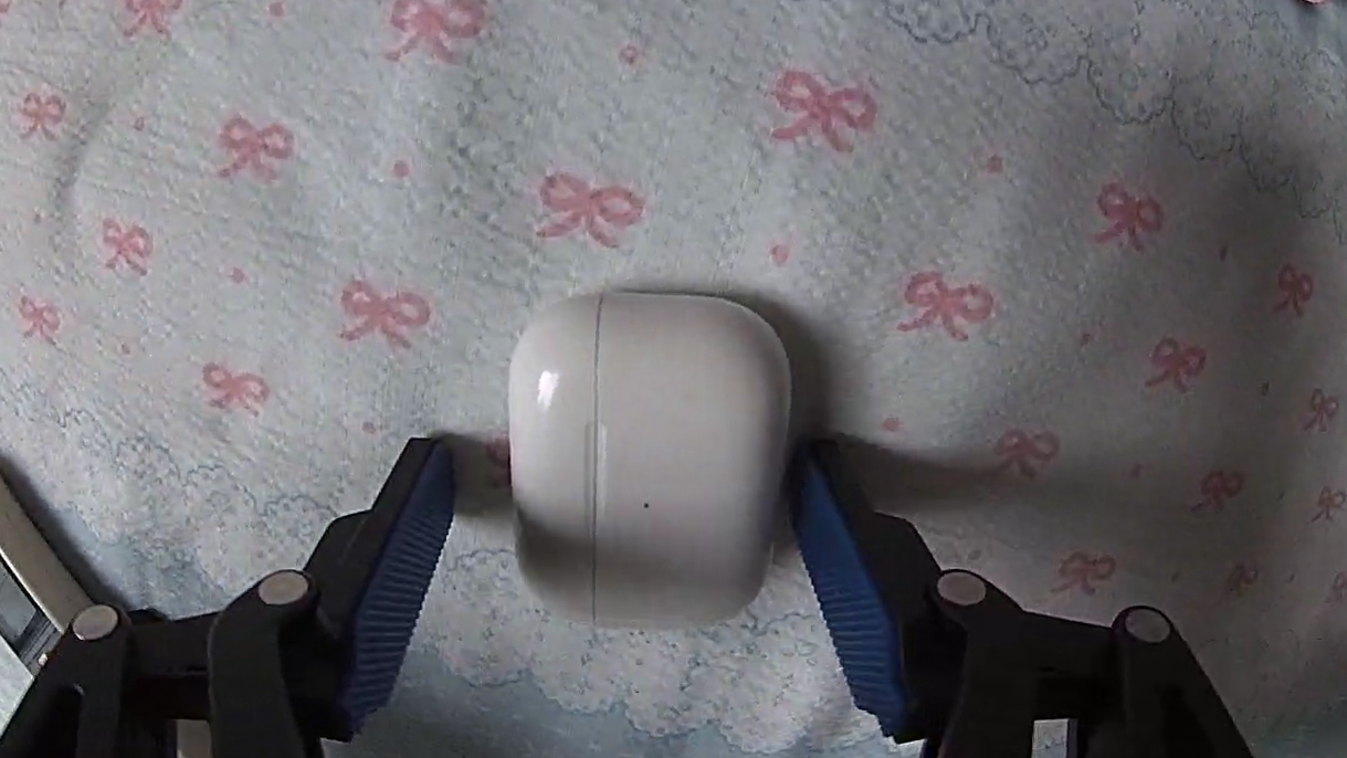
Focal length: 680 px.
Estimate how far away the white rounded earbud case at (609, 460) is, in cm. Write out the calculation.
True size: about 4.2 cm
Opposite edges: (511, 460), (782, 460)
Apparent size = 782 - 511 = 271 px
Distance = focal length * true size / apparent size = 680 * 4.2 / 271 = 10.5 cm
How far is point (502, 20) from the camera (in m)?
0.096
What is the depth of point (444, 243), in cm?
10.5
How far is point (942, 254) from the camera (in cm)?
9.9
